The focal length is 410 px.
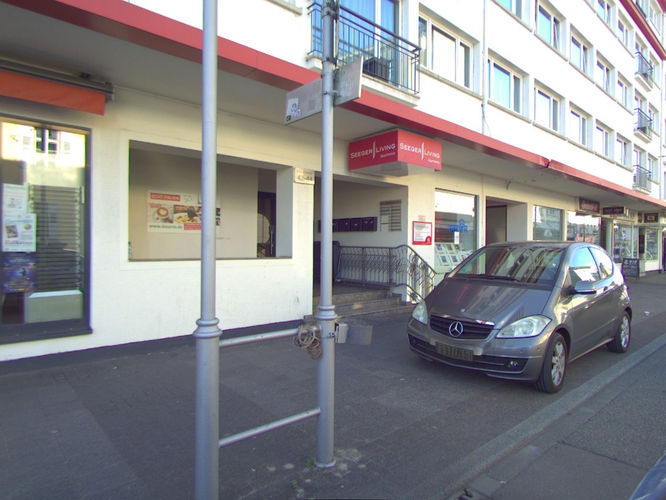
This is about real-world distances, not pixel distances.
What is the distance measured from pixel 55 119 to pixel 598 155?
18.8m

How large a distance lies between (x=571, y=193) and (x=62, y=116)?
15667 millimetres

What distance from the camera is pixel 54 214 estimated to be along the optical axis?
506cm

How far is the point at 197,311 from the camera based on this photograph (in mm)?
5983

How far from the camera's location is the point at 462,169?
33.9 feet

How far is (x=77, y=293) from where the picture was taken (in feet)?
16.9

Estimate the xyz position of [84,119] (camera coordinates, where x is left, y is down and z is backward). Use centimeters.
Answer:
(297, -150, -504)

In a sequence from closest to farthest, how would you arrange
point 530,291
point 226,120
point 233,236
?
1. point 226,120
2. point 530,291
3. point 233,236

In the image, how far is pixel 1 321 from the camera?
16.9ft

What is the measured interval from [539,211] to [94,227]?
594 inches

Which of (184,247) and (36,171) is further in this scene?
(184,247)

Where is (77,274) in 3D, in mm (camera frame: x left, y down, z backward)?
(3131, 286, -5184)

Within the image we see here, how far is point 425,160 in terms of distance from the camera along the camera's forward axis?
7.13 meters

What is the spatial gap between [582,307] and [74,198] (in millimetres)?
6178

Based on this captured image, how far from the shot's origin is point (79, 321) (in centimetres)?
507

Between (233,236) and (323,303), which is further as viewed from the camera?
(233,236)

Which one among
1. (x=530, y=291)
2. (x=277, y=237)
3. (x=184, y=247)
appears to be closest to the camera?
(x=530, y=291)

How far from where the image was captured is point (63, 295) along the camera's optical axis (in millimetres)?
5050

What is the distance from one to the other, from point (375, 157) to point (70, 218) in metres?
4.54

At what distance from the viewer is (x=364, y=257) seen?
9.78m

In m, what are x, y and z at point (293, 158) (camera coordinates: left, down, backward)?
(0.67, -1.48, -6.99)

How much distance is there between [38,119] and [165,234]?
308cm

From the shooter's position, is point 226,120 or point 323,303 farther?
point 323,303
